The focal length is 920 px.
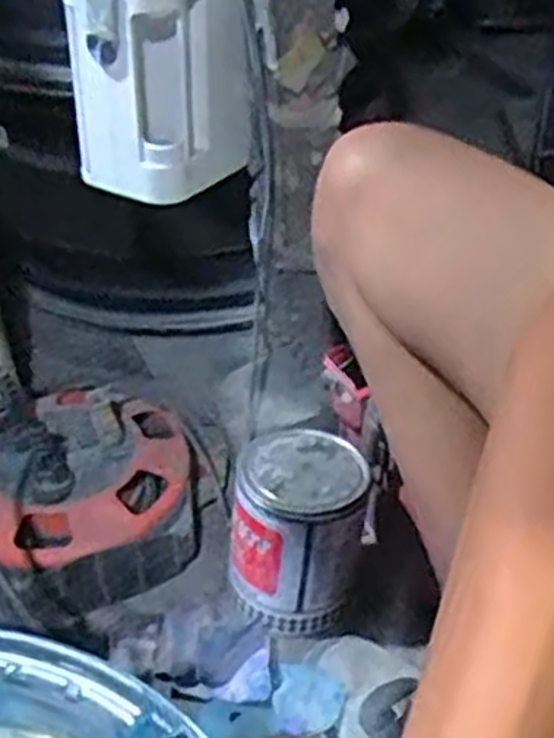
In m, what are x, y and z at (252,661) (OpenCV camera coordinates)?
(-0.019, 0.223, 0.706)

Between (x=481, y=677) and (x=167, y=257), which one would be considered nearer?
(x=481, y=677)

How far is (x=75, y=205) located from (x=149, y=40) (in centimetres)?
35.5

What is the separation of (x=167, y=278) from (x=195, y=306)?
4.5cm

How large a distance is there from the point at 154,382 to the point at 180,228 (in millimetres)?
170

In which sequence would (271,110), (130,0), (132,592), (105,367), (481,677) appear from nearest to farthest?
(481,677), (130,0), (271,110), (132,592), (105,367)

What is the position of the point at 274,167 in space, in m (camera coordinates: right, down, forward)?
(-0.002, -0.158, 0.716)

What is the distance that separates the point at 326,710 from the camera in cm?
63.9

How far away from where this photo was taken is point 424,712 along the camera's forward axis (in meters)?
0.311

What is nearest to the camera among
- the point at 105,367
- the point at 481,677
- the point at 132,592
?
the point at 481,677

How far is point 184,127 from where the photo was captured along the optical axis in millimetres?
692

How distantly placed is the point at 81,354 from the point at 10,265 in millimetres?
137

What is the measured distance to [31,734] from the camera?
0.490 meters

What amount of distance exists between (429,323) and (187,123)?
279 millimetres

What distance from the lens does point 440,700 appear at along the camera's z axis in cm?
31.0

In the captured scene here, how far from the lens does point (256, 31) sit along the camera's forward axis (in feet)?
2.200

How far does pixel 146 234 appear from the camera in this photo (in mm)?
998

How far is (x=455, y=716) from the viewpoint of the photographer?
302 millimetres

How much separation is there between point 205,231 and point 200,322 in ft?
0.343

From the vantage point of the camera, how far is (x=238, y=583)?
0.739m

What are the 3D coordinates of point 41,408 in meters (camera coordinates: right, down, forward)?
(-0.208, 0.035, 0.821)

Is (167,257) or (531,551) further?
(167,257)
